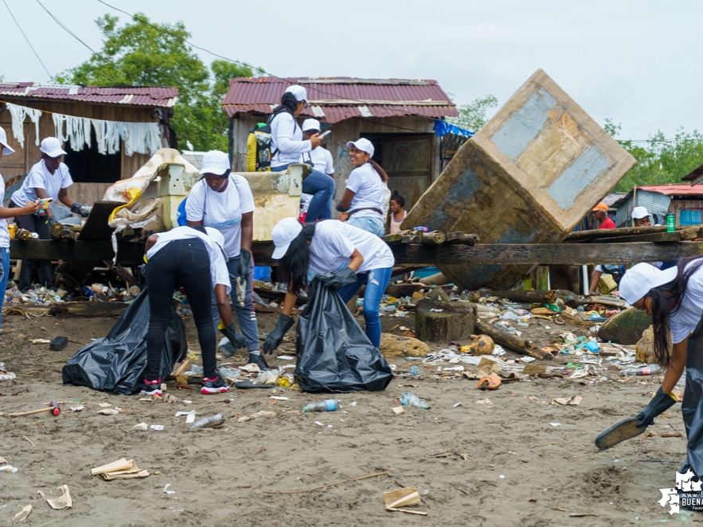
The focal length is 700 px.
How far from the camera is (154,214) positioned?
641cm

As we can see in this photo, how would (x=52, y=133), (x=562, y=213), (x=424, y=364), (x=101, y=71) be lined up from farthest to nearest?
(x=101, y=71), (x=52, y=133), (x=562, y=213), (x=424, y=364)

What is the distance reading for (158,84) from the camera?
861 inches

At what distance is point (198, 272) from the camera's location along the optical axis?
15.0ft

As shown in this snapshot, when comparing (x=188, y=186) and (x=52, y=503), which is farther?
(x=188, y=186)

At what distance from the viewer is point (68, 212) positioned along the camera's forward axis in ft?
27.8

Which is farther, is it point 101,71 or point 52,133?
point 101,71

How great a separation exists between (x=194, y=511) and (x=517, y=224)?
5588 millimetres

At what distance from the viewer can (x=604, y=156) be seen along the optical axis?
730 cm

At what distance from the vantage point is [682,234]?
7041mm

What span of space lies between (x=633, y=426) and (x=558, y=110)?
4.67 metres

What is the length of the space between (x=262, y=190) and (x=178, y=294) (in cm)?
300

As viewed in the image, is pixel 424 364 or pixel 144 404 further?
pixel 424 364

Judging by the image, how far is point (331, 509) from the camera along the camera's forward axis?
10.1 ft

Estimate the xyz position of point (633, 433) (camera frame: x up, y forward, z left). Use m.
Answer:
(-0.87, 3.59, -1.44)

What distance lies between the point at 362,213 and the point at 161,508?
4.14m

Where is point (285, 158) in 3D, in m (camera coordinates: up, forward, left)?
(0.97, 6.50, 0.61)

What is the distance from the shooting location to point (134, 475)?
11.2 ft

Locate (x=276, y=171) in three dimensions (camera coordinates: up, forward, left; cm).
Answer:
(86, 655, 70)

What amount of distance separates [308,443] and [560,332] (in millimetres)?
4378

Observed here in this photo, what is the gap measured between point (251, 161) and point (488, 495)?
4.69 metres

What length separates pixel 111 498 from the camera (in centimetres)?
315

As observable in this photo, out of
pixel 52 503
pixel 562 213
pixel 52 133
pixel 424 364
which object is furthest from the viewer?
pixel 52 133
